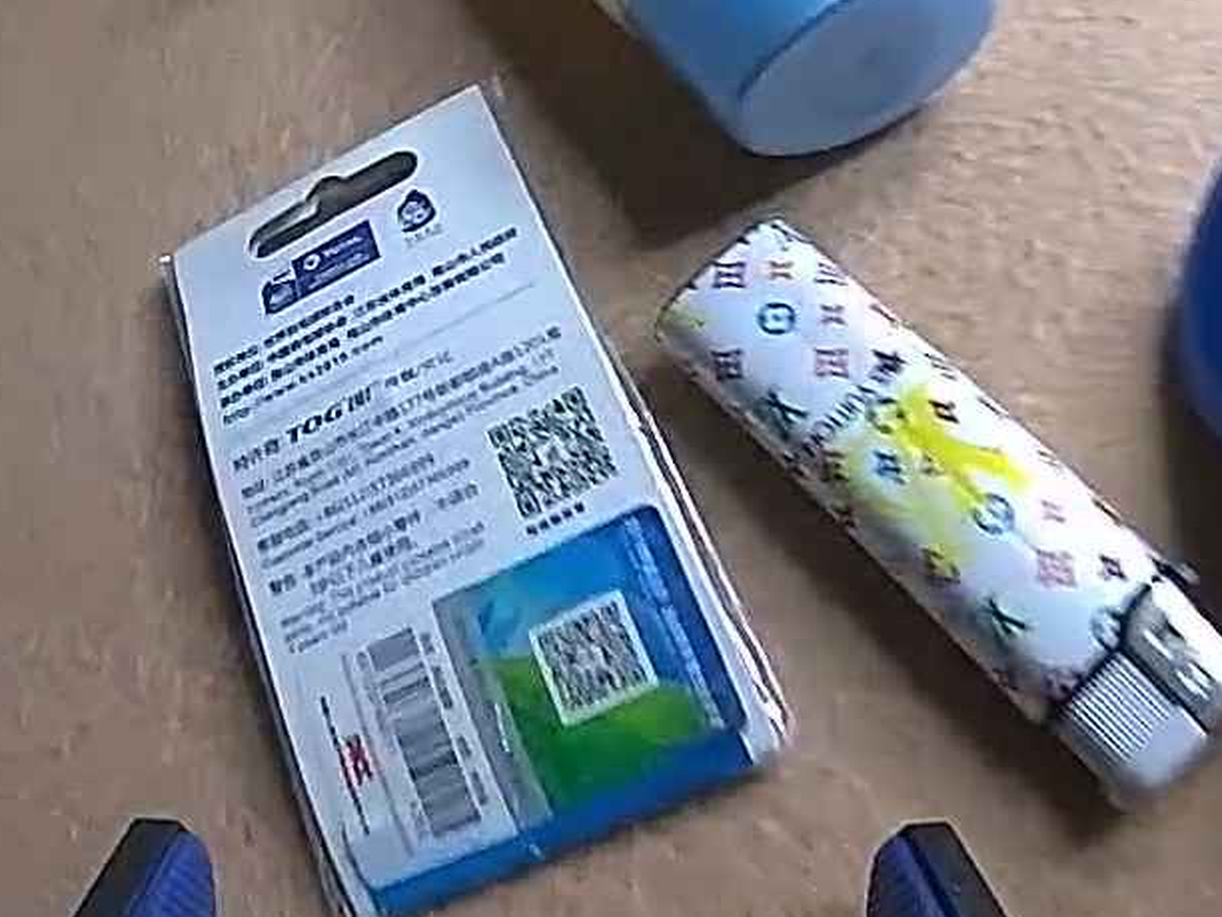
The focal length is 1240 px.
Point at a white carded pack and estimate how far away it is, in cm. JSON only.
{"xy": [502, 648], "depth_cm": 14.5}
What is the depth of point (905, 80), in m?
0.152
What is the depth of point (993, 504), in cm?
12.8
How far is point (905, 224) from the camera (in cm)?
15.5
